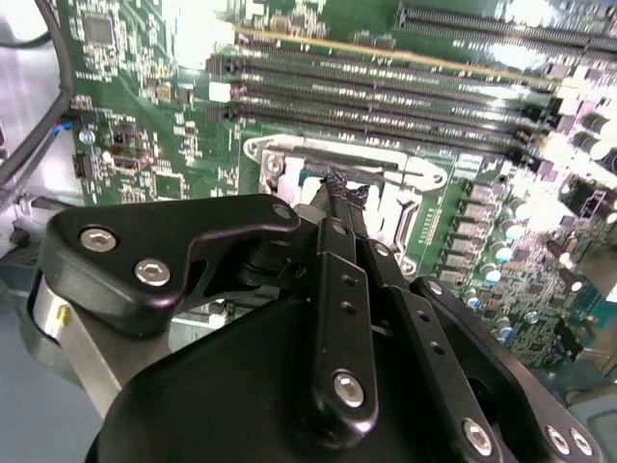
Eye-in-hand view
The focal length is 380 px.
the silvery cpu cover at x=406, y=164 range from camera:
189 millimeters
the point at x=70, y=265 range from camera:
67 millimeters
the point at x=472, y=125 range from camera:
176 millimeters
the point at x=530, y=125 range from camera:
171 millimeters
the point at x=536, y=258 range from camera:
210 millimeters
